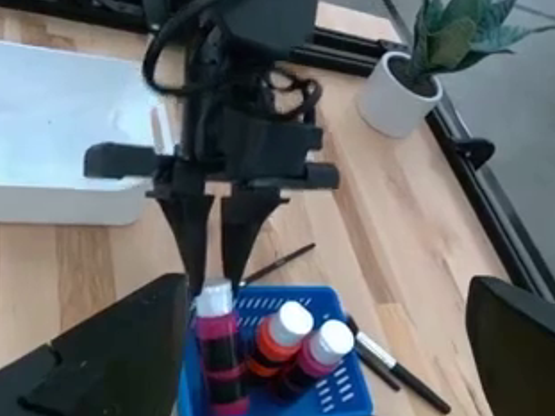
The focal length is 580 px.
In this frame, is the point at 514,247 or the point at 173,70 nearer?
the point at 173,70

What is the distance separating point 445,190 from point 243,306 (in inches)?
15.97

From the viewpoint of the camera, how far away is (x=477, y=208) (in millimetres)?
784

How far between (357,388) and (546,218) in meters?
2.386

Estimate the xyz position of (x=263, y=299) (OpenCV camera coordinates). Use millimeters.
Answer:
(-12, 76, 488)

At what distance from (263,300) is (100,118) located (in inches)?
9.83

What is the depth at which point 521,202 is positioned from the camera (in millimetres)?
2554

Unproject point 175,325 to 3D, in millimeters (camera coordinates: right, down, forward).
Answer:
(-17, 20, 97)

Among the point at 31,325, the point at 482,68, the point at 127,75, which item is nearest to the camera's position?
the point at 31,325

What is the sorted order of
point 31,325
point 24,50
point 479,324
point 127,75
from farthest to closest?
point 127,75 → point 24,50 → point 31,325 → point 479,324

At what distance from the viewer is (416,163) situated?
794 millimetres

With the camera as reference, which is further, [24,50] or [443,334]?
[443,334]

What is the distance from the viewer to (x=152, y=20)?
0.697 metres

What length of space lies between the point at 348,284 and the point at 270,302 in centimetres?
13.6

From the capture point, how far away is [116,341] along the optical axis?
0.249 feet

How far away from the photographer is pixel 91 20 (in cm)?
67.9

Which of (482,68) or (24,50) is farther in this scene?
(482,68)

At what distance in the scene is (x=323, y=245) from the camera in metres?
0.625

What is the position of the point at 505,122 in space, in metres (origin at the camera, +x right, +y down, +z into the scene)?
(1.178, -0.442, 2.979)

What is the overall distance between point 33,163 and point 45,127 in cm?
4.7

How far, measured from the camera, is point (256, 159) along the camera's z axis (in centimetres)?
36.3

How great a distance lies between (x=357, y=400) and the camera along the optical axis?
1.527ft

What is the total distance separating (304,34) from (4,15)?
447 millimetres
